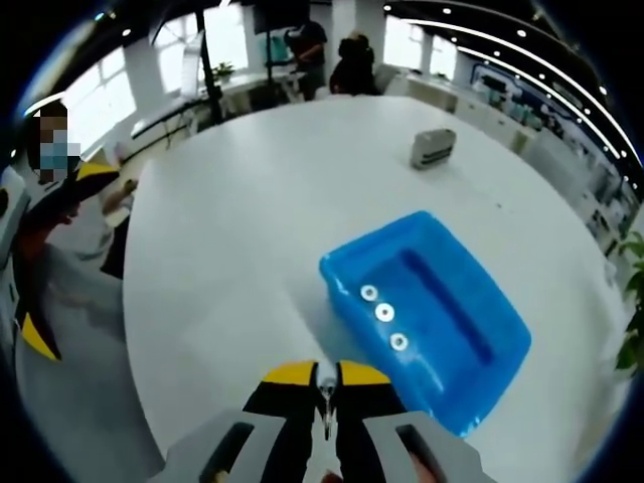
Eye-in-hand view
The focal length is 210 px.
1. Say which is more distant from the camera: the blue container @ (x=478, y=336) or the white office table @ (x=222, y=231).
The white office table
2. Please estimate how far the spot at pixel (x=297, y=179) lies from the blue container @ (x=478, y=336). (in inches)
12.2 inches
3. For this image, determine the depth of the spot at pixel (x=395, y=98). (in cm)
73.1 centimeters
